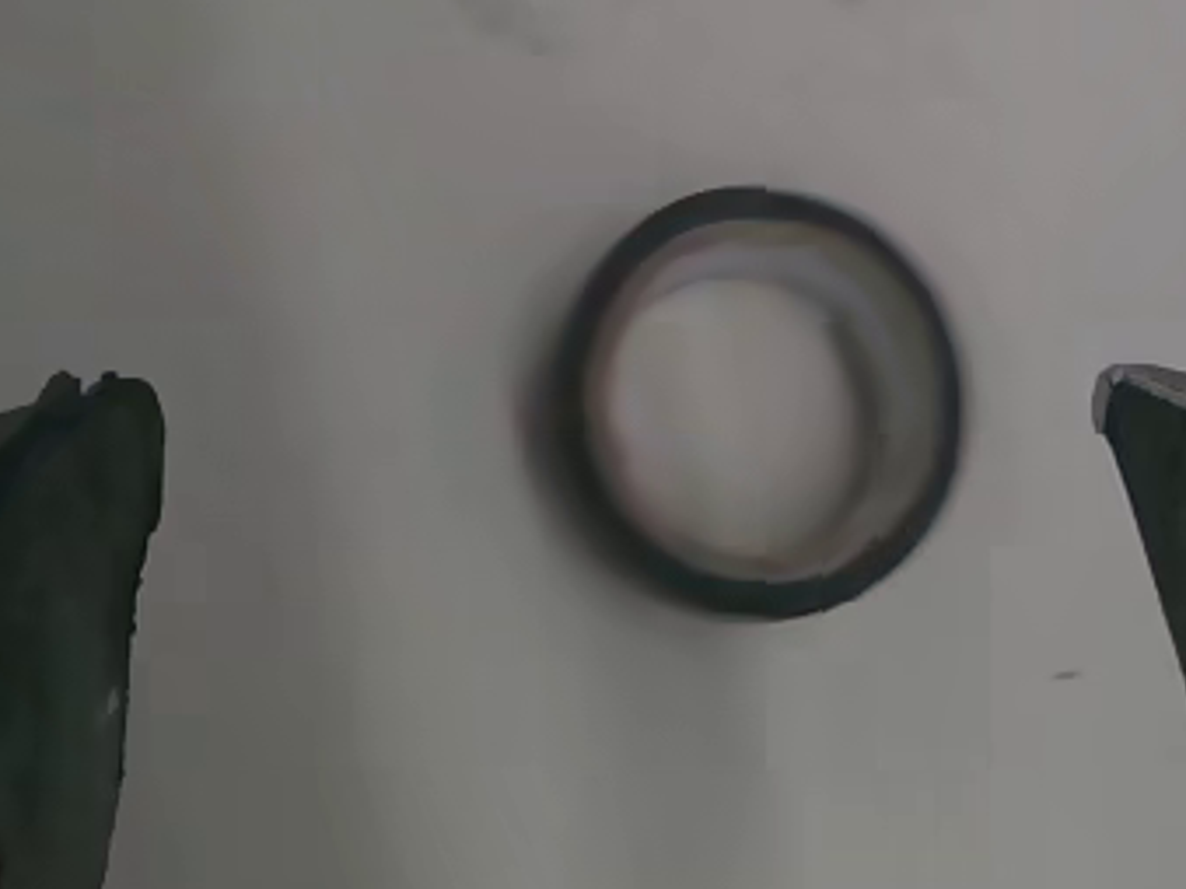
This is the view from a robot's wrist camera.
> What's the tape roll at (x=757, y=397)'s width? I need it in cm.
Approximately 5.0 centimeters
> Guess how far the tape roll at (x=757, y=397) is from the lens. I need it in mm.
Approximately 168 millimeters
